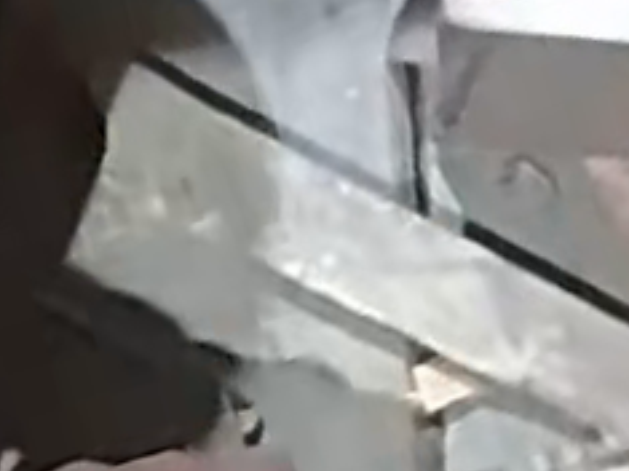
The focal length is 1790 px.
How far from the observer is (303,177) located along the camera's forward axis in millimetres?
491

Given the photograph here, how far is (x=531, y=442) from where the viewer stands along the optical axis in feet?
1.632

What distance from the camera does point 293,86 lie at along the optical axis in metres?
0.518

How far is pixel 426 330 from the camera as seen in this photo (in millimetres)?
491

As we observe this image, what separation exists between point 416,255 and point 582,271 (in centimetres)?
5.1

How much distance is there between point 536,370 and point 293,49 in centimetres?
11.6

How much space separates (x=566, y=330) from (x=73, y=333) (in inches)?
5.32

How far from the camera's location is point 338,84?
0.518 meters

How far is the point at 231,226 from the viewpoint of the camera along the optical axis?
0.489 metres

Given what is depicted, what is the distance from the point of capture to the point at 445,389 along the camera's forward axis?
1.634ft

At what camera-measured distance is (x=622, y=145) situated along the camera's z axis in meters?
0.504

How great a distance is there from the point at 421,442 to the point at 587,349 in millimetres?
53

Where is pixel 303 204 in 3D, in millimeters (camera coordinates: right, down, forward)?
(-3, -8, 490)

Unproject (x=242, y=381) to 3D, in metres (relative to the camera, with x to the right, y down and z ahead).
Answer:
(-0.020, 0.040, 0.493)

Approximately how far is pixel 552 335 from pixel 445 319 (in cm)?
2.9

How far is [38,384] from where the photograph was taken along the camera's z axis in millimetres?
492

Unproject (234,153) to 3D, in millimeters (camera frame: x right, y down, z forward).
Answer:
(-22, -23, 496)
